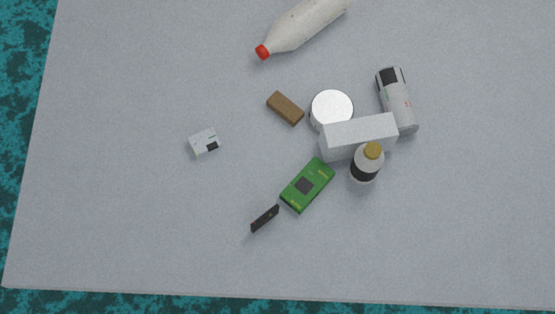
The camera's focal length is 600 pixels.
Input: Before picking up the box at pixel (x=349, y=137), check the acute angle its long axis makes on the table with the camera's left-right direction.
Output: roughly 12°
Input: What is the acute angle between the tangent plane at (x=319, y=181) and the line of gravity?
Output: roughly 90°
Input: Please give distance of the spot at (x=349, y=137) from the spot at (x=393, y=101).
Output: roughly 12.8 cm
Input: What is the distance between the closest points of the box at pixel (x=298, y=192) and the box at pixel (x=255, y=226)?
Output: roughly 2.1 cm
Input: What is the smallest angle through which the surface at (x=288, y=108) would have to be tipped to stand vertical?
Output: roughly 90°
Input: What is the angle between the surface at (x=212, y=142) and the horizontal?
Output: roughly 1°
